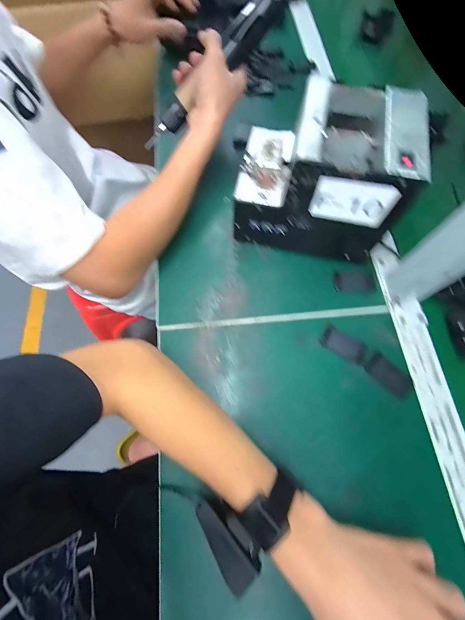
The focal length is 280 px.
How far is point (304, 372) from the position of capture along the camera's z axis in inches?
13.27

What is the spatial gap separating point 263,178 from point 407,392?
0.303 metres

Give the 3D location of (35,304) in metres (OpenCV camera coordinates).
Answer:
(-0.769, -0.020, 1.092)

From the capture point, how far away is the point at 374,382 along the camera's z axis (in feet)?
1.079

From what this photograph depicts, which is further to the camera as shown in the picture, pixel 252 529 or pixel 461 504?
pixel 461 504

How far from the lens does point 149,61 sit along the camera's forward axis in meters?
0.559

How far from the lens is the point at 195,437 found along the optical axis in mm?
257

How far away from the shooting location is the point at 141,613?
0.295 meters

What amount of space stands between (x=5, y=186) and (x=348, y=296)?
1.281ft

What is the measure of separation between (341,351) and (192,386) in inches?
7.26

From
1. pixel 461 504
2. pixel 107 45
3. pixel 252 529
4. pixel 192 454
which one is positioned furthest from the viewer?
pixel 107 45

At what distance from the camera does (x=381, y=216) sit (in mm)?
294

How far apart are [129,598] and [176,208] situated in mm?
446

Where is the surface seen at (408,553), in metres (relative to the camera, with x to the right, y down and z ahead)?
(0.149, 0.206, 0.237)

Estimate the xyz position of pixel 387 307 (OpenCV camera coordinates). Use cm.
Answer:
(20.1, -0.3, 36.4)

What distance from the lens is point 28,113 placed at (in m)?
0.315

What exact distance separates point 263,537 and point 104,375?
185 millimetres

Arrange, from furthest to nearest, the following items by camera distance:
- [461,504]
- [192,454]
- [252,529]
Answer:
[461,504] > [192,454] > [252,529]

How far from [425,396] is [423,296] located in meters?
0.122

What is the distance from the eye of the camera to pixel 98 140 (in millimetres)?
677

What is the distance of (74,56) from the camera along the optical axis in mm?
491

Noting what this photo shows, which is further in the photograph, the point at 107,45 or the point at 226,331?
the point at 107,45

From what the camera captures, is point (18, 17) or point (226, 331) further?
point (18, 17)
